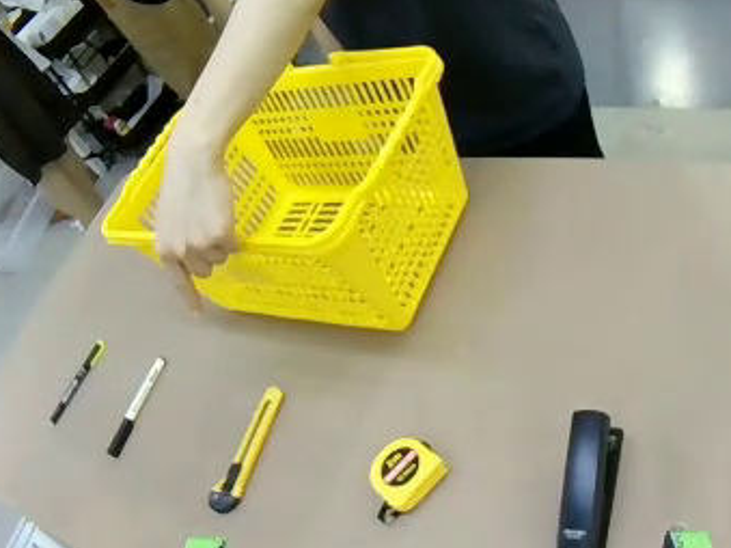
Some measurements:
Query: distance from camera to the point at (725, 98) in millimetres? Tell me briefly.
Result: 2030 mm or so.
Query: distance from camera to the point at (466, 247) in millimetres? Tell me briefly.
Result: 824 mm or so.
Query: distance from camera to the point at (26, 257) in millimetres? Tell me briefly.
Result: 3281 mm or so.
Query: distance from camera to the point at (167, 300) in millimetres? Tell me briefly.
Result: 1030 mm or so.
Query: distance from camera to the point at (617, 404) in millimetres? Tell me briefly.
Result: 633 mm or so.
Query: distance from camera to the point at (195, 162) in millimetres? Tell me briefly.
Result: 654 mm or so.
